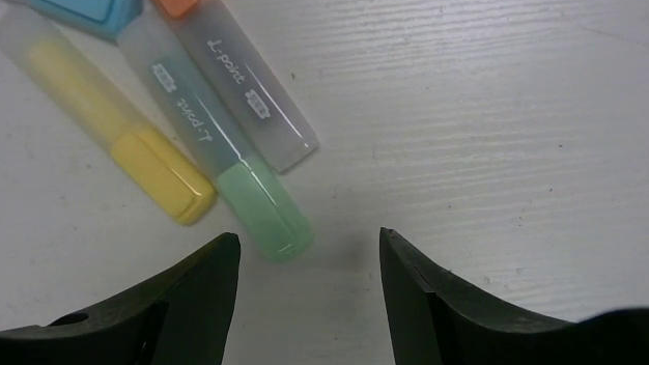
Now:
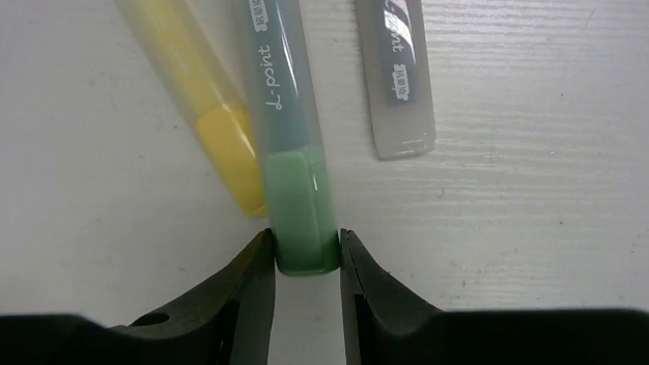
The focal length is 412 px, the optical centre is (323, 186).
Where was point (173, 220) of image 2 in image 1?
[101, 252]
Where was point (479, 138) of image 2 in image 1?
[360, 138]
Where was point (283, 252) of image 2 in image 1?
moved
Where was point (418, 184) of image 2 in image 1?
[312, 188]
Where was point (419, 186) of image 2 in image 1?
[314, 190]
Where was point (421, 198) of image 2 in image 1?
[318, 201]
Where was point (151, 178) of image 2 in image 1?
[76, 217]
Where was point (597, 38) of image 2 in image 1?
[450, 32]
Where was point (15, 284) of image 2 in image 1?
out of view
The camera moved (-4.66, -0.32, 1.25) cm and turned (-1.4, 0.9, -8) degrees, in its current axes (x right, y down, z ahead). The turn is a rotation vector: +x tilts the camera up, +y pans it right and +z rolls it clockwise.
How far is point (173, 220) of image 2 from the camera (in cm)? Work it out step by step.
Match in image 1: (101, 252)
Lens distortion: small
Without the rotation = (101, 252) rotated by (1.4, -0.9, 8) degrees = (87, 210)
Shift in x = 87 - 173 = -86 px
Pixels from centre = 87 - 323 = -236 px
Depth = (focal length × move right - pixels from centre × move ahead) / shift = (412 × (-4.66) - (-236) × 1.25) / (-86) = (-1919.92 - (-295)) / (-86) = -1624.92 / (-86) = 18.9 cm
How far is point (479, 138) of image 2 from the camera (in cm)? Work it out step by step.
Match in image 1: (360, 138)
Lens distortion: small
Without the rotation = (360, 138) rotated by (1.4, -0.9, 8) degrees = (361, 133)
Shift in x = 361 - 479 = -118 px
Pixels from centre = 361 - 323 = 38 px
Depth = (focal length × move right - pixels from centre × move ahead) / shift = (412 × (-4.66) - 38 × 1.25) / (-118) = (-1919.92 - 47.5) / (-118) = -1967.42 / (-118) = 16.7 cm
